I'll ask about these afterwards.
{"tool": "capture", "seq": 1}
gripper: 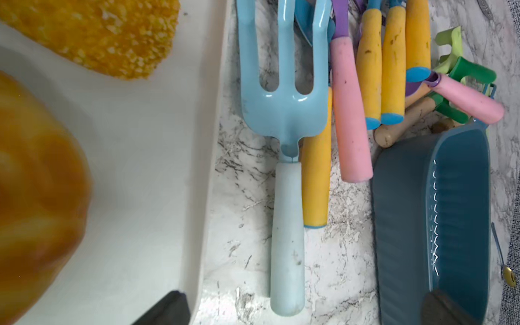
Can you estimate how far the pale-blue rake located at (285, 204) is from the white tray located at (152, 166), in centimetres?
I'd say 8.3cm.
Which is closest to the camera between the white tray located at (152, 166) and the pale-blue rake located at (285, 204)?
It looks like the white tray is nearer.
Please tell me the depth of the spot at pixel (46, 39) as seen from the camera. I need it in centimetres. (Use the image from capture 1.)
Depth: 10.8cm.
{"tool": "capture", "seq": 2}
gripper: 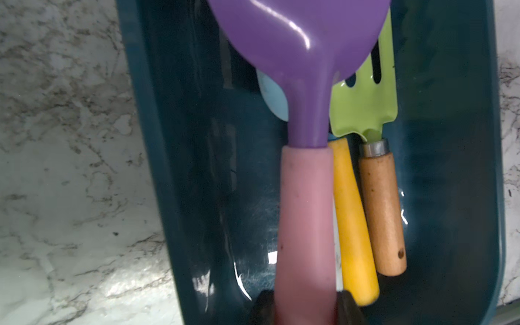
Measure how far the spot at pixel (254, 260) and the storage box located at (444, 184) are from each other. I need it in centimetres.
Just about 12.9cm.
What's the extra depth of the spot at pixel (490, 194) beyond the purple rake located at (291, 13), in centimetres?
That's about 4.7cm.
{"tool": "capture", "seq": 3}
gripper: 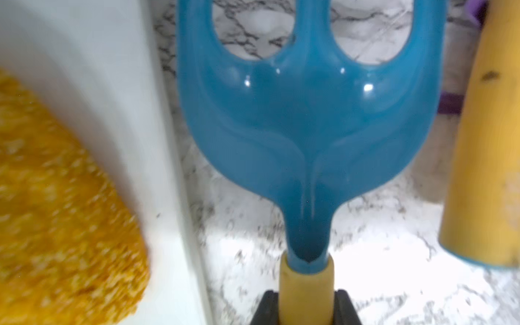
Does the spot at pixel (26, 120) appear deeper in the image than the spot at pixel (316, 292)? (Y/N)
Y
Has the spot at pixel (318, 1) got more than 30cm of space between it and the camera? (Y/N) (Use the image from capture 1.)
N
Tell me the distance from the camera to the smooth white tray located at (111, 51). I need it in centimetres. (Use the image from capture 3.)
Maybe 11.6cm.
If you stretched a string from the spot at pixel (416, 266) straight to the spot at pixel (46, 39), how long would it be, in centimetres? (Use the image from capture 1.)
It comes to 27.5cm.
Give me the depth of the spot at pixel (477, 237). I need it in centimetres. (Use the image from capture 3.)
It's 7.1cm away.
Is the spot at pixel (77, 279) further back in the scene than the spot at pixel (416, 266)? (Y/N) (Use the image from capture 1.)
N
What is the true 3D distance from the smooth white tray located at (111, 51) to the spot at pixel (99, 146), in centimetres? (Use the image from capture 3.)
4.0cm or so.
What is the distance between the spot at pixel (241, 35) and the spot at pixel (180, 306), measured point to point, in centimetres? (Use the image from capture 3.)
Close to 12.9cm.
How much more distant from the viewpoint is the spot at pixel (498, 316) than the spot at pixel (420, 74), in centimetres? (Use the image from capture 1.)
Close to 31.1cm.
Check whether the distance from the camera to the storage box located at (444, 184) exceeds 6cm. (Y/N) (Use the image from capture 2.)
Y
